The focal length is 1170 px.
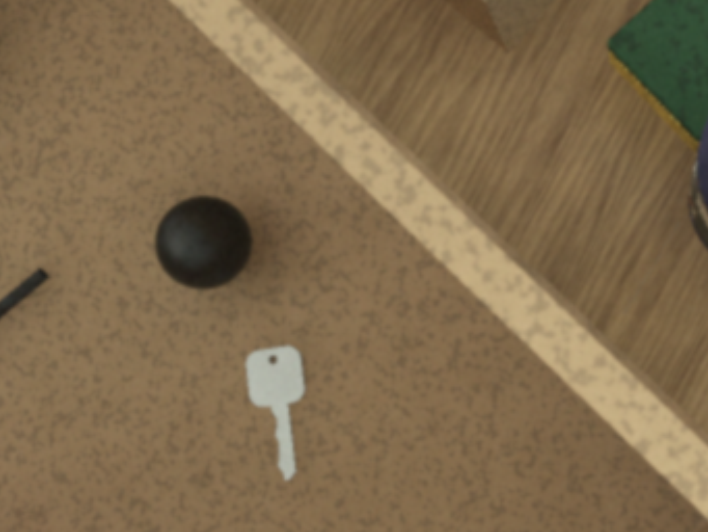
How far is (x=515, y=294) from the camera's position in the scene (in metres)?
0.279

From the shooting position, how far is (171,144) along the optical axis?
0.539 meters

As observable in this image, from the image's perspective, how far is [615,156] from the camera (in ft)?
1.616

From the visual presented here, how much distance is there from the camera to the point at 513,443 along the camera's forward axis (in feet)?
1.611

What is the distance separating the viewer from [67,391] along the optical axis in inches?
21.31

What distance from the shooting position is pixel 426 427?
0.501 meters

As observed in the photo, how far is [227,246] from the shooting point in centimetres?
49.4

